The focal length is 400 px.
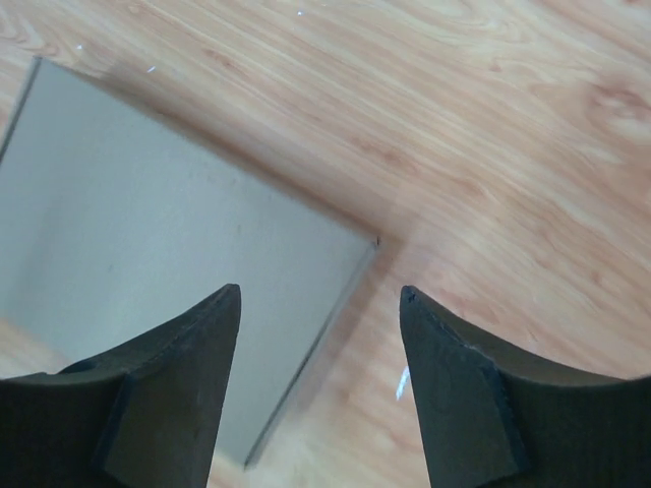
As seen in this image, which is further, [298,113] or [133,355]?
[298,113]

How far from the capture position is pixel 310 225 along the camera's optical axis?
251 mm

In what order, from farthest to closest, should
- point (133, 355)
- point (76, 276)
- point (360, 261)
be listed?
point (76, 276) > point (360, 261) > point (133, 355)

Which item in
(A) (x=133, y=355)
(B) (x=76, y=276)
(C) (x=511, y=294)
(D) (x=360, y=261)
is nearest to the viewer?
(A) (x=133, y=355)

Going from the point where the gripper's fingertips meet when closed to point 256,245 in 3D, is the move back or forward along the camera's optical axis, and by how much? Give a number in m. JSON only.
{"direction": "forward", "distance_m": 0.107}

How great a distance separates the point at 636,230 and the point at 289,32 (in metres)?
0.293

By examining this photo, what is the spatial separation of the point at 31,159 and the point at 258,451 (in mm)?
256

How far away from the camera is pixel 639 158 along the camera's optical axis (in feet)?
0.905

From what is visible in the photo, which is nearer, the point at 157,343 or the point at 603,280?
the point at 157,343

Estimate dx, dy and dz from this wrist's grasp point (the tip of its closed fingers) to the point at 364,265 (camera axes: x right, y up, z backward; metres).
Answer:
(0.033, 0.004, -0.100)

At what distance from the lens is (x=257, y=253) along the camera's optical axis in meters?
0.257

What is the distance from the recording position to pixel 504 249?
296 millimetres

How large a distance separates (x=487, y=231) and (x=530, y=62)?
0.403 ft

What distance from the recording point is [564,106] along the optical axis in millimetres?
278

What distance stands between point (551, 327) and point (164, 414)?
0.301 meters

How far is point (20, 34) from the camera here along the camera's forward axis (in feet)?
1.062

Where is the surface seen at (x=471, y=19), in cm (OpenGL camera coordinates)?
(10.6, 15.8, -27.9)

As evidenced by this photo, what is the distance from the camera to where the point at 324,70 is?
29.6cm

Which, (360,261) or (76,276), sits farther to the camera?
(76,276)

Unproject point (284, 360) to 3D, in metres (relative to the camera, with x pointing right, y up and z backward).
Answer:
(-0.026, -0.079, -0.263)

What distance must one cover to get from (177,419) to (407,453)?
29.0cm

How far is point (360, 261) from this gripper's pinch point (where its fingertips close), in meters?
0.105

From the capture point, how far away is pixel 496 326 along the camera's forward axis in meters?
0.303

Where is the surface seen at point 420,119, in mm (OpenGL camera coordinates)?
(72, 90, -292)

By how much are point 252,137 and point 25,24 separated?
21.3 centimetres

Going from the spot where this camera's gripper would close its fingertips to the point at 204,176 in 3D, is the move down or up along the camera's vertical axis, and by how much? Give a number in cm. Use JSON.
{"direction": "up", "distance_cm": 6.2}

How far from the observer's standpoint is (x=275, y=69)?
301 mm
